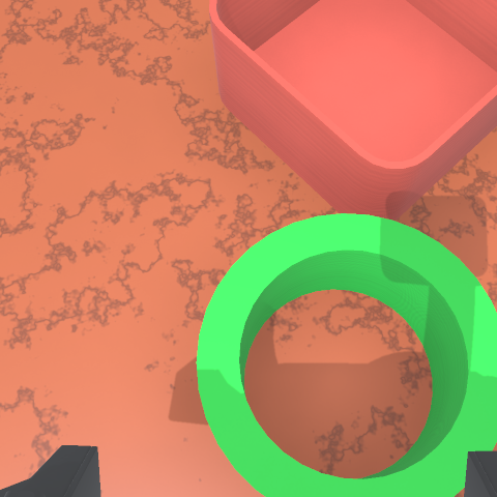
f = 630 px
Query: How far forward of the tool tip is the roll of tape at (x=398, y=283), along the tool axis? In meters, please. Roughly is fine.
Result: About 0.12 m.
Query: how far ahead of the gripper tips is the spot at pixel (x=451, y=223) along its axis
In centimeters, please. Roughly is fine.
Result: About 16 cm.
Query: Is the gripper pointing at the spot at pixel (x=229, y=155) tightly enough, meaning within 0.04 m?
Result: No.
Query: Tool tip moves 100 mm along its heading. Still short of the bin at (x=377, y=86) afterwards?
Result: Yes.
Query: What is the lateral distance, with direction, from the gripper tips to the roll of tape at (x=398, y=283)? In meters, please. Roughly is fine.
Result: 0.04 m to the right.
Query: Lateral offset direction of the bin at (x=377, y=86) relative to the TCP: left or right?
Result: Right.
